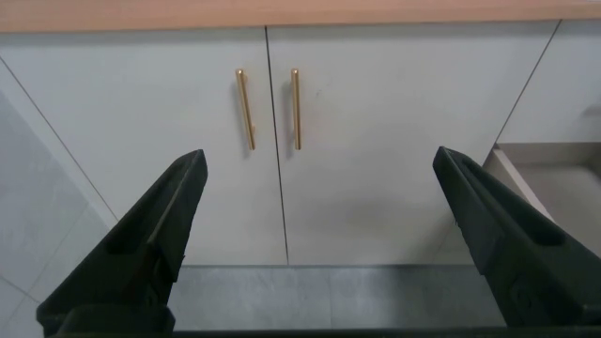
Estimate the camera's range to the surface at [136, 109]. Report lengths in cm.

50.1

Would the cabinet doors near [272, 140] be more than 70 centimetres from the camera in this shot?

no

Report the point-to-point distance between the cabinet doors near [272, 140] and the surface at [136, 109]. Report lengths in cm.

22.9

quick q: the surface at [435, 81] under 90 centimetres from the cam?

yes

